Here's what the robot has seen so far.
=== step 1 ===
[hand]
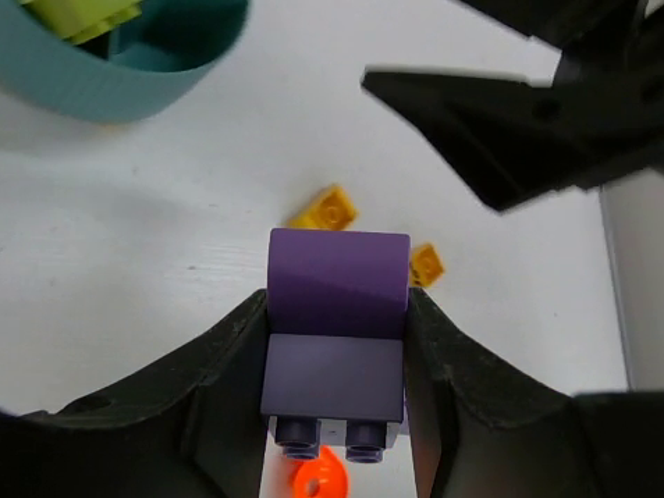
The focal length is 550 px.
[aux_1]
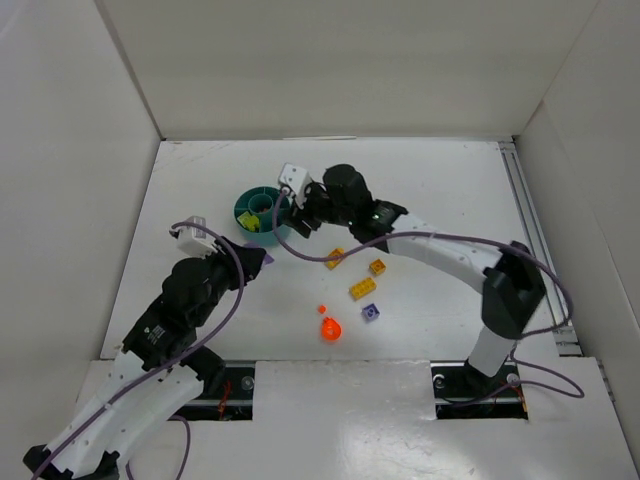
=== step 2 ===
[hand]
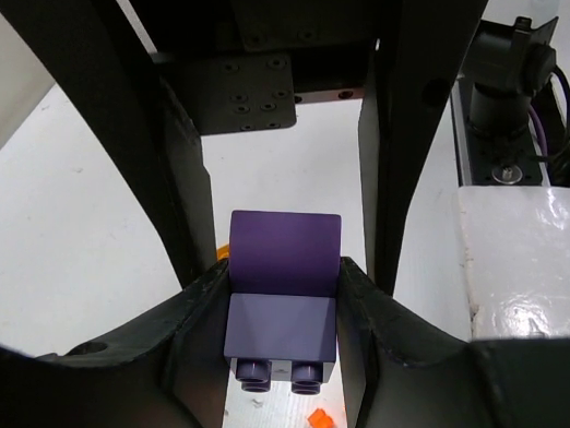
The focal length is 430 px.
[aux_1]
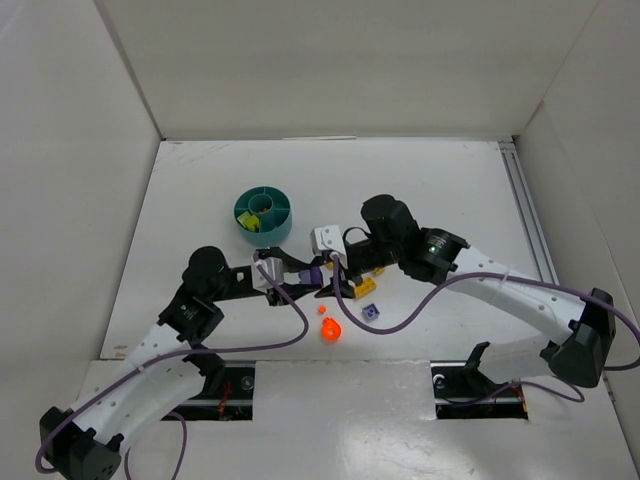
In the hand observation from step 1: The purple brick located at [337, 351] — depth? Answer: approximately 12.5 centimetres
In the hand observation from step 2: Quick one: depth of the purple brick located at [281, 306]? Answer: approximately 12.5 centimetres
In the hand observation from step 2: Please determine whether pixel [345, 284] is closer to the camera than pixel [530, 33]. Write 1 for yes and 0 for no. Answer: 1
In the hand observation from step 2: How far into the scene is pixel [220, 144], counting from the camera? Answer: approximately 60.1 centimetres
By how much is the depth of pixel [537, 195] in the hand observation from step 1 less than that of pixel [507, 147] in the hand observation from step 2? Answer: 28.0 centimetres
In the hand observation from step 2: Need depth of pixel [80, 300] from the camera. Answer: approximately 47.8 centimetres
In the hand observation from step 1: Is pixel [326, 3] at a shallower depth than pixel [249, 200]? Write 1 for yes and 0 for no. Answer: 0
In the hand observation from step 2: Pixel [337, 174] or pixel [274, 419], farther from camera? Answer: pixel [337, 174]
